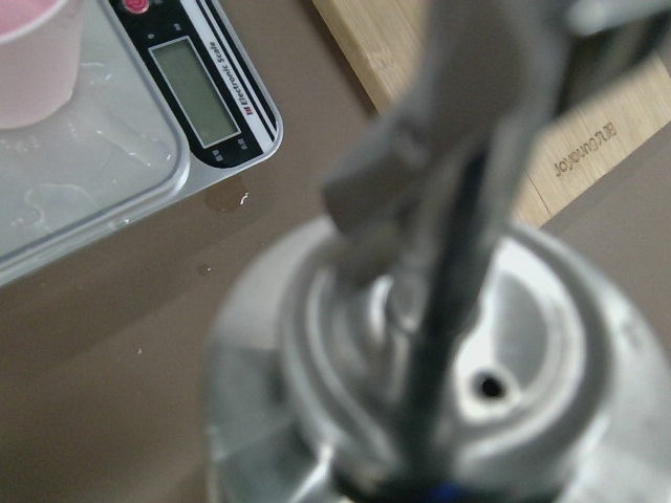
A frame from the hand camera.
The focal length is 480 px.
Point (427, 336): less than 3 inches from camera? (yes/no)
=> No
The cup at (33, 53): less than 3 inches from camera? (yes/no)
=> No
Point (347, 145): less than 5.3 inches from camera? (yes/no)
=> No
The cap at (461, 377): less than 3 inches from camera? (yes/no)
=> No
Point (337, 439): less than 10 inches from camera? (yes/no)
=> Yes
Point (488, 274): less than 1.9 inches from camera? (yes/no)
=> No
